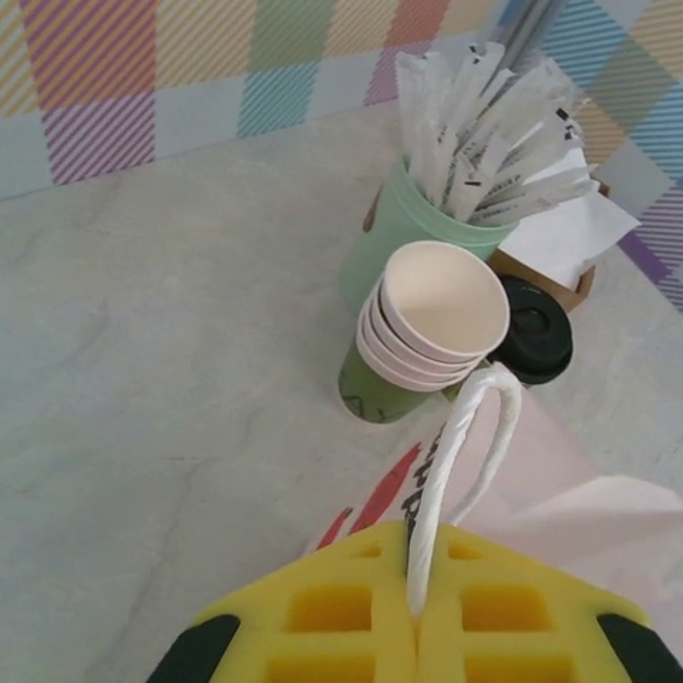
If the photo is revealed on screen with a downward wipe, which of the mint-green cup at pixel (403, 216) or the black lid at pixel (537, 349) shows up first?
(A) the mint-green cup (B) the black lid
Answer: A
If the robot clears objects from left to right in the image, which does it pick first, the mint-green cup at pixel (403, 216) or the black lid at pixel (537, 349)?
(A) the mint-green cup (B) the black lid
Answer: A
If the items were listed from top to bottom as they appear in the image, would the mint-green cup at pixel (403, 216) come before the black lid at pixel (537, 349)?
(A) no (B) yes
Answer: B
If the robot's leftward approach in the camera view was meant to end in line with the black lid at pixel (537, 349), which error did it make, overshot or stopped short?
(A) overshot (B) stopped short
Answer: A
